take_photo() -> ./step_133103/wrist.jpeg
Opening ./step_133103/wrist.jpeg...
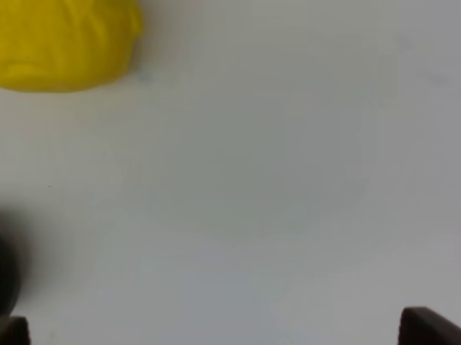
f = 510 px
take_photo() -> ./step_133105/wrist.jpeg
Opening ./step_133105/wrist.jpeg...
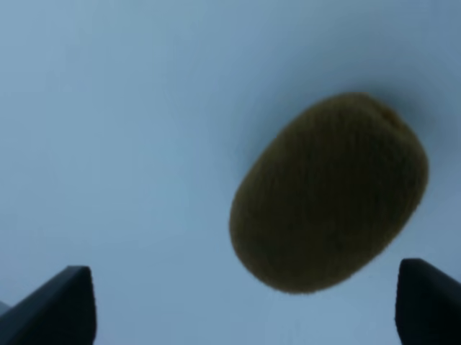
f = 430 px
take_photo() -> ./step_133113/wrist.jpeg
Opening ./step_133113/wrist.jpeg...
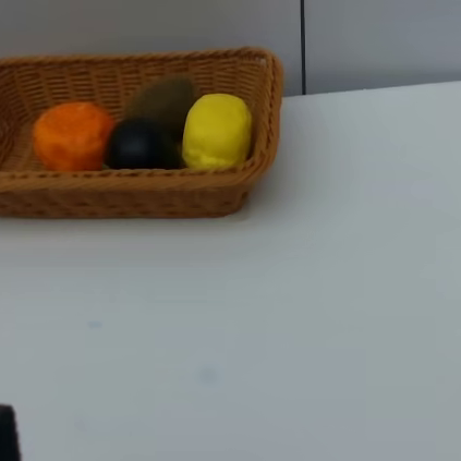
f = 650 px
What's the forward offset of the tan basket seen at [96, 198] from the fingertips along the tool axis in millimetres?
418 mm.
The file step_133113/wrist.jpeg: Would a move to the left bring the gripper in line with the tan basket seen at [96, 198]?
Yes.
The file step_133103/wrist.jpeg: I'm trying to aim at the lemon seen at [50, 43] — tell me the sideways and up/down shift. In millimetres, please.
72 mm to the left / 52 mm up.
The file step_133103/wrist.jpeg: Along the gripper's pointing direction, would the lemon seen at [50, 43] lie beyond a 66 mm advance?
Yes.
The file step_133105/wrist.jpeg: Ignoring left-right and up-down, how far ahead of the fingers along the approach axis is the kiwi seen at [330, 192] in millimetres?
29 mm.
